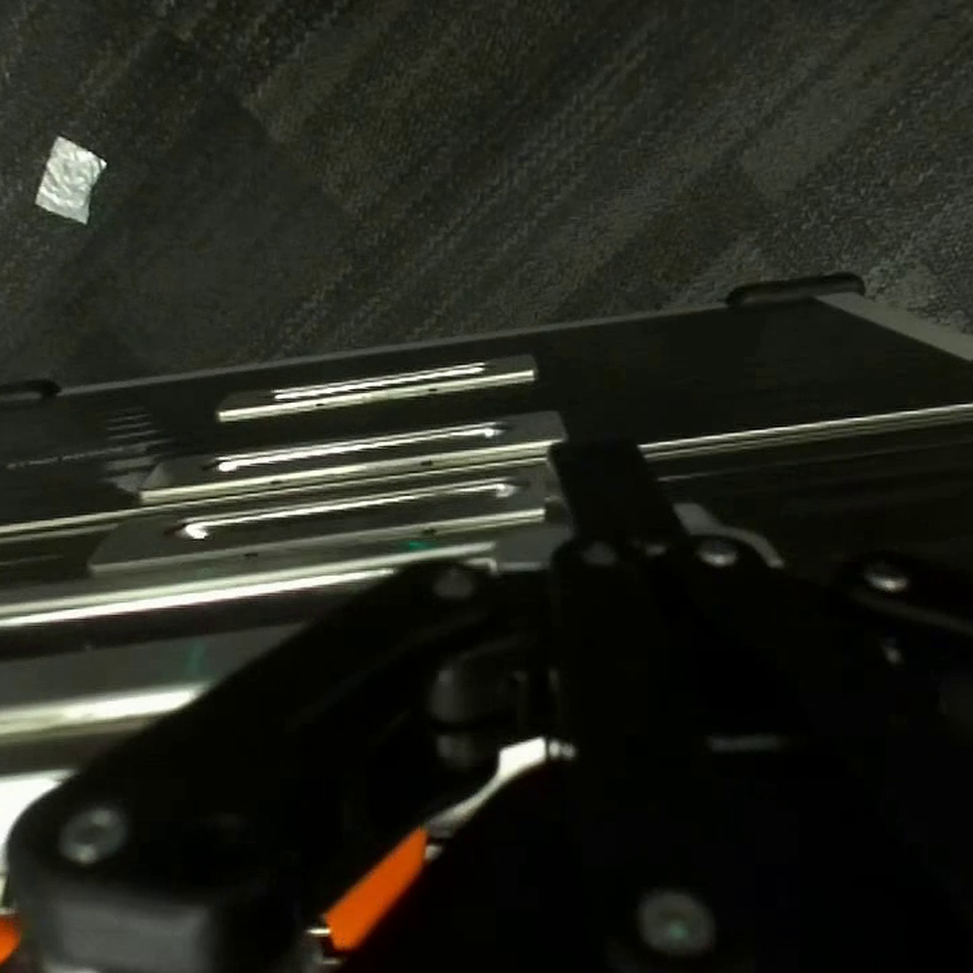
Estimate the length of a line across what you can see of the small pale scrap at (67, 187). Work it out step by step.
True size ≈ 6.6 cm
Edge pixels: (59, 215), (80, 148)
Apparent size = sqrt((80 - 59)^2 + (215 - 148)^2) = 70 px
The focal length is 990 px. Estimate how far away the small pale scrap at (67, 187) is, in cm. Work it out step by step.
Distance from the camera = focal length * true size / apparent size = 990 * 6.6 / 70 = 93.3 cm
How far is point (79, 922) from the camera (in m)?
0.08
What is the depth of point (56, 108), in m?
0.92
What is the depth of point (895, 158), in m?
0.89
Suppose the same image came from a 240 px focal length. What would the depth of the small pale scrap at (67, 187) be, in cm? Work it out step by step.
Distance from the camera = focal length * true size / apparent size = 240 * 6.6 / 70 = 22.6 cm
